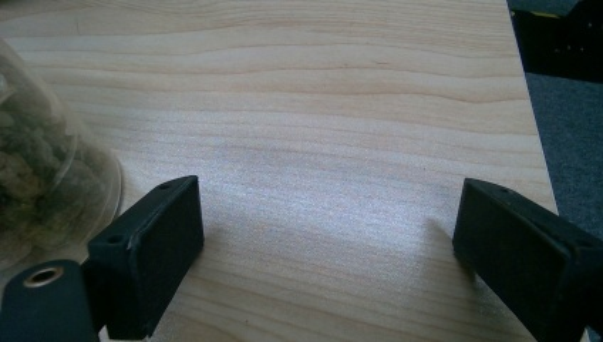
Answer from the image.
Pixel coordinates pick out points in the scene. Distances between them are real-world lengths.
How far is the spot at pixel x=306, y=30 from the spot at pixel x=414, y=103? Tell me briefly.

Around 6.4 cm.

Would you say the spot at pixel x=174, y=255 is behind the spot at pixel x=118, y=143, depth-wise, from the camera's view?

No

I'm trying to tell which is farther from the camera, the spot at pixel x=302, y=262 or the spot at pixel x=306, y=30. Answer in a sentence.

I think the spot at pixel x=306, y=30.

Estimate the real-world distance between the spot at pixel x=118, y=143 and the spot at pixel x=302, y=262. Tell me briefly.

8.5 cm or so.

How far does the camera sit from the spot at pixel x=289, y=324? Answer in a sentence.

The camera is 9.1 cm from the spot at pixel x=289, y=324.

the spot at pixel x=381, y=164 further than 20 cm from cam

No

Judging from the image, how far is the spot at pixel x=289, y=324 from the spot at pixel x=381, y=164? Answer in a sentence.

I get 6.4 cm.

